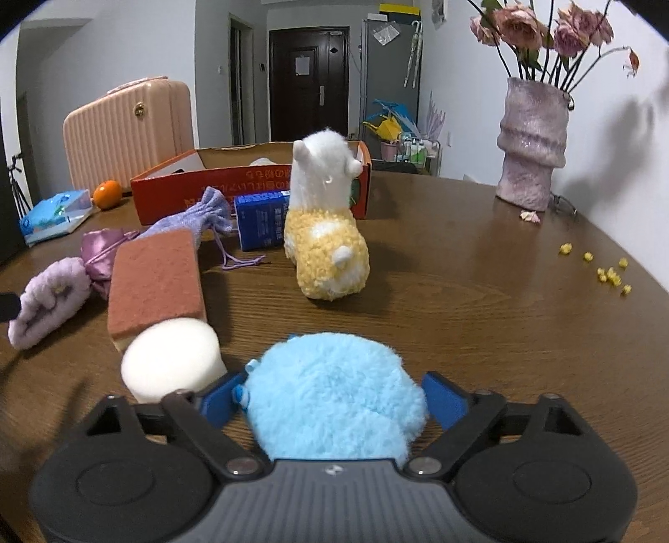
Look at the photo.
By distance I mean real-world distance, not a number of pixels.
The Euclidean distance from point 344,243 to point 551,351 measures 0.176 m.
Behind point 561,138, at a greater camera distance, sits point 303,101, by 3.580 m.
Point 377,57 lies at roughly 2.189 m from the camera.
Of point 344,243 and point 477,73, the one nearer the lens is point 344,243.
Point 101,382 appears at a camera distance of 0.162 m.
Looking through the camera, point 551,351 is about 0.193 m away.
